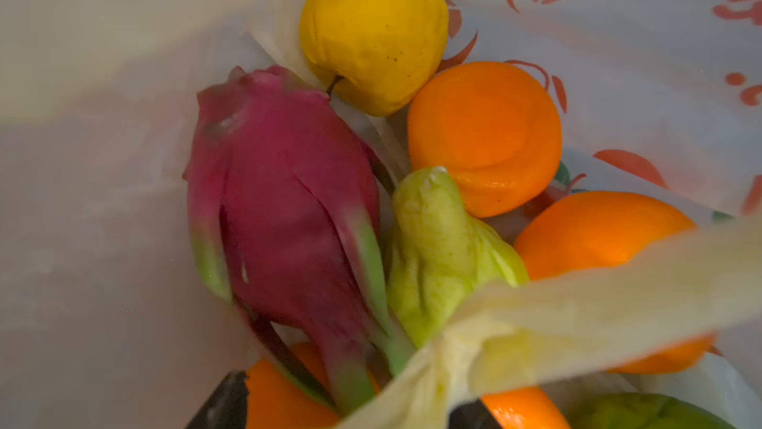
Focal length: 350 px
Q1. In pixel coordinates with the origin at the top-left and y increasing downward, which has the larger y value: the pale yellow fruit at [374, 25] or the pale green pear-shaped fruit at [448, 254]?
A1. the pale green pear-shaped fruit

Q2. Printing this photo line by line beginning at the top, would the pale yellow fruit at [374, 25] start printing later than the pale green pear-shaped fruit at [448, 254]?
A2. no

